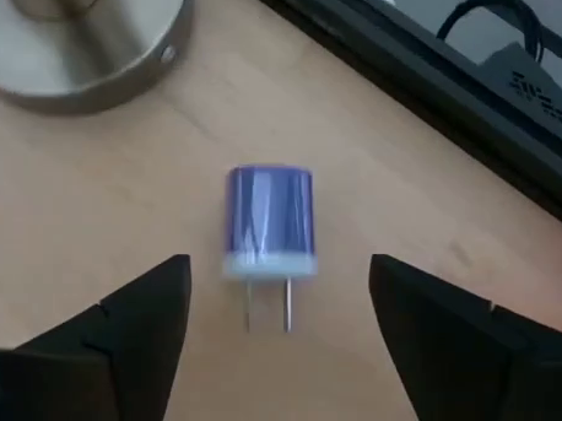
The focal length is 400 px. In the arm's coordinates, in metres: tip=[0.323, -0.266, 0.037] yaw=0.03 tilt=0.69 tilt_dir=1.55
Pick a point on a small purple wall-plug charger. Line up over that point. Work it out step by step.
Small purple wall-plug charger: pixel (271, 224)
Spot straight below the gripper: (275, 274)
Error right in the picture: about -0.001 m
Error up in the picture: about 0.015 m
Picture right, in the arm's axes = (cos(yaw), sin(yaw)) = (cos(0.03), sin(0.03)) = (1.000, 0.030)
Picture up, in the arm's axes = (-sin(yaw), cos(yaw)) = (-0.030, 1.000)
Move = error right * picture right + error up * picture up = -0.001 * (1.000, 0.030) + 0.015 * (-0.030, 1.000) = (-0.001, 0.015) m
Target = tip + move = (0.323, -0.266) + (-0.001, 0.015) = (0.322, -0.251) m
Length of the move = sqrt((-0.001)^2 + 0.015^2) = 0.015 m
Lined up to begin with (within 0.02 m)? 0.015 < 0.02, so yes
